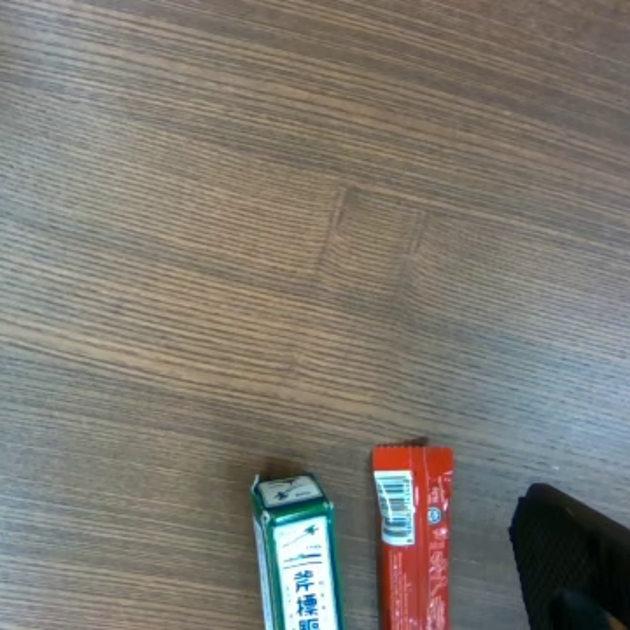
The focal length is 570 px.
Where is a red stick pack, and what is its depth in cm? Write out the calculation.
Position in the image: (412, 466)
Edge pixels: (382, 538), (448, 538)
Size in pixels = 448 - 382 = 66 px
Physical size ≈ 3.0 cm
Depth = focal length × physical size / size in pixels = 570 × 3.0 / 66 = 25.9 cm
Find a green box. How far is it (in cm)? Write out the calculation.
Position in the image: (294, 510)
Edge pixels: (259, 557), (335, 550)
Size in pixels = √((335 - 259)² + (557 - 550)²) = 76 px
Physical size ≈ 3.1 cm
Depth = focal length × physical size / size in pixels = 570 × 3.1 / 76 = 23.2 cm
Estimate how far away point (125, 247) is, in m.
0.23
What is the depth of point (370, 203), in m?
0.24
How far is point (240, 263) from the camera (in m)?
0.24
